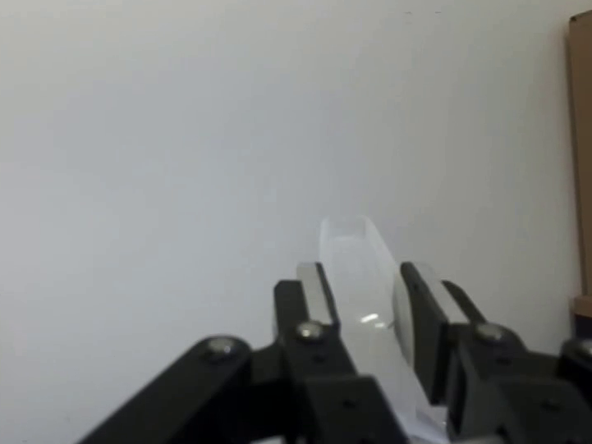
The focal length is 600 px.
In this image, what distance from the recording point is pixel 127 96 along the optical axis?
75.5 centimetres

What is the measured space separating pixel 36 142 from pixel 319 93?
1.395ft

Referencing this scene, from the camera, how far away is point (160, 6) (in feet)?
2.532

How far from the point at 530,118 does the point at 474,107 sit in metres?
0.155

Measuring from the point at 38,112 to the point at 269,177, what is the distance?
33.5cm

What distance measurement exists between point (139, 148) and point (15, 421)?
0.370 meters

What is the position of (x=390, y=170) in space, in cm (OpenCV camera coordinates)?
(15.5, -8.6, 101.6)

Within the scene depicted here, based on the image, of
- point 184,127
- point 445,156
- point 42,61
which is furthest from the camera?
point 445,156

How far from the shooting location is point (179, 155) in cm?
80.4

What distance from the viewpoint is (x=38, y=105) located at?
2.270 feet

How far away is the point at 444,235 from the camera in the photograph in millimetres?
1093

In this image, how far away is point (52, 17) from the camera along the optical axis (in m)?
0.695

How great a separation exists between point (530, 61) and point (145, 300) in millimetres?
859

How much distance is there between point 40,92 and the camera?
0.692 m

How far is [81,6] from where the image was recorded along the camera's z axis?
2.340 feet

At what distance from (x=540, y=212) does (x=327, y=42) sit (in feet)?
1.934

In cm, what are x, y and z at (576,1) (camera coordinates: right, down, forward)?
(55.1, -43.5, 124.5)

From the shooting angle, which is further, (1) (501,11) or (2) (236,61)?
(1) (501,11)

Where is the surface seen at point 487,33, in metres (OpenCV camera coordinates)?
(0.340, -0.338, 1.117)

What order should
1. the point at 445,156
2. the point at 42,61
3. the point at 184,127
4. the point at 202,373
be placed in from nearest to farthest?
the point at 202,373
the point at 42,61
the point at 184,127
the point at 445,156

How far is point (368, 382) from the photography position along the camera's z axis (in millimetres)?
106

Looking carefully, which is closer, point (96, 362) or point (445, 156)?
point (96, 362)
